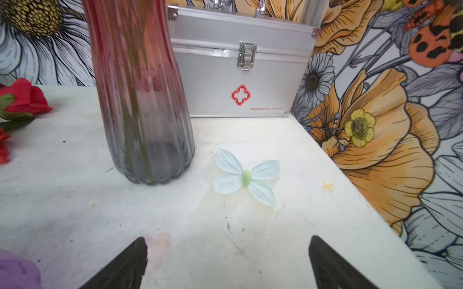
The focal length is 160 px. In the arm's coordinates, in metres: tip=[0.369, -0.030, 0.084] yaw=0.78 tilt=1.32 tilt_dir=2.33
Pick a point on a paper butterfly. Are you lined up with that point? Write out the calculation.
Paper butterfly: at (247, 179)
Spot straight below the gripper: (219, 280)
Offset right in the picture ≈ 0.034 m
Offset up in the picture ≈ 0.114 m
Picture right, in the arm's axes = (cos(yaw), sin(yaw)) = (cos(0.78), sin(0.78)) = (0.711, 0.703)
Picture up, in the arm's axes = (-sin(yaw), cos(yaw)) = (-0.703, 0.711)
Move = offset right × picture right + offset up × picture up = 0.034 × (0.711, 0.703) + 0.114 × (-0.703, 0.711) = (-0.056, 0.105) m
Goal = tip + move = (0.369, -0.030) + (-0.056, 0.105) = (0.313, 0.075) m
Length of the move = √((-0.056)² + 0.105²) = 0.119 m
Lined up (within 0.02 m)? 0.119 ≥ 0.02, so no
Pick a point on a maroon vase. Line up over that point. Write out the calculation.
Maroon vase: at (142, 100)
Spot straight below the gripper: (219, 280)
Offset right in the picture ≈ -0.085 m
Offset up in the picture ≈ 0.105 m
Picture right, in the arm's axes = (cos(yaw), sin(yaw)) = (cos(0.78), sin(0.78)) = (0.711, 0.703)
Picture up, in the arm's axes = (-sin(yaw), cos(yaw)) = (-0.703, 0.711)
Move = offset right × picture right + offset up × picture up = -0.085 × (0.711, 0.703) + 0.105 × (-0.703, 0.711) = (-0.134, 0.015) m
Goal = tip + move = (0.369, -0.030) + (-0.134, 0.015) = (0.235, -0.015) m
Length of the move = √((-0.134)² + 0.015²) = 0.135 m
Lined up before moving (within 0.02 m)? 0.135 ≥ 0.02, so no
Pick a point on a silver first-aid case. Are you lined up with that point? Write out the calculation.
Silver first-aid case: at (240, 75)
Spot straight below the gripper: (219, 280)
Offset right in the picture ≈ 0.020 m
Offset up in the picture ≈ 0.273 m
Picture right, in the arm's axes = (cos(yaw), sin(yaw)) = (cos(0.78), sin(0.78)) = (0.711, 0.703)
Picture up, in the arm's axes = (-sin(yaw), cos(yaw)) = (-0.703, 0.711)
Move = offset right × picture right + offset up × picture up = 0.020 × (0.711, 0.703) + 0.273 × (-0.703, 0.711) = (-0.178, 0.208) m
Goal = tip + move = (0.369, -0.030) + (-0.178, 0.208) = (0.191, 0.178) m
Length of the move = √((-0.178)² + 0.208²) = 0.274 m
Lined up (within 0.02 m)? 0.274 ≥ 0.02, so no
